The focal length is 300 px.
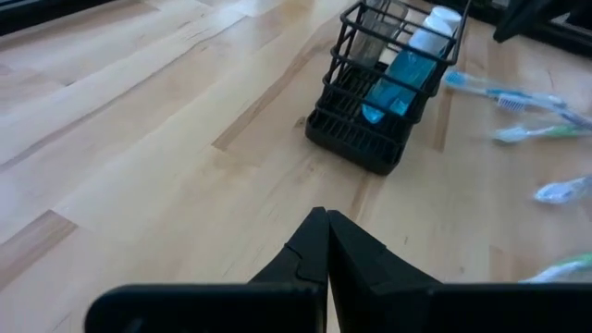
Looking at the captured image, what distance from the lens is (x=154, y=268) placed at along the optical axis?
0.153 meters

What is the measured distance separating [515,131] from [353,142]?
0.637 ft

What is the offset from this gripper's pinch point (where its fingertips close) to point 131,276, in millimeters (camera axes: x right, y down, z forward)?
(-94, 34, 39)

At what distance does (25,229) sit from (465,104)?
38.9cm

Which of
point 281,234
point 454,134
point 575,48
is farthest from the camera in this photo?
point 575,48

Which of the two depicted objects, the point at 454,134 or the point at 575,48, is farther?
the point at 575,48

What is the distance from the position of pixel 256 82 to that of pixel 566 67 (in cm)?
50.1

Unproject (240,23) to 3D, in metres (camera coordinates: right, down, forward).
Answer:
(-0.071, -0.180, 0.367)

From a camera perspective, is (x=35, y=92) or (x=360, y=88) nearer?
(x=35, y=92)

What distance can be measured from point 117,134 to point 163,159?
41 millimetres

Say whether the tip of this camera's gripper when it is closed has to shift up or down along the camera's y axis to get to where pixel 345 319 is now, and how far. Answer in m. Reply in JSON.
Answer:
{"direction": "down", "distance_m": 0.020}

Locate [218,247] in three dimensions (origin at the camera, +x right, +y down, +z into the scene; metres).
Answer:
(-0.045, 0.044, 0.168)

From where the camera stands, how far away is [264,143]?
23.2 cm

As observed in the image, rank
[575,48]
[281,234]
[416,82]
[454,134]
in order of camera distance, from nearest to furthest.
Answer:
[281,234] < [416,82] < [454,134] < [575,48]

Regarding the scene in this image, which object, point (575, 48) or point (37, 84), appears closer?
point (37, 84)

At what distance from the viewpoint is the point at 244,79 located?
0.939ft

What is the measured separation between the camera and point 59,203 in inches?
6.60

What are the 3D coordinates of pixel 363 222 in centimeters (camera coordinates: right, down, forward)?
(4.3, 3.5, 19.8)

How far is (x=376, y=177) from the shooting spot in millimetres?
229

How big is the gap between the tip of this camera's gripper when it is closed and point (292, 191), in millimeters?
96

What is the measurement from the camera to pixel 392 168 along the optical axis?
0.227 m

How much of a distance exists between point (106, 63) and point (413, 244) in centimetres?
29.1

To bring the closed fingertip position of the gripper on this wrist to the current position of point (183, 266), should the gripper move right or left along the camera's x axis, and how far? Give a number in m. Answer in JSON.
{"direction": "left", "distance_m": 0.070}

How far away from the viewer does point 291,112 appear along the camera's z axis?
0.265 m

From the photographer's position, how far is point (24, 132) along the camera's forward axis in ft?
0.644

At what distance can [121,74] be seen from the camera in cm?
25.6

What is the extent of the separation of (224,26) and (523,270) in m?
0.369
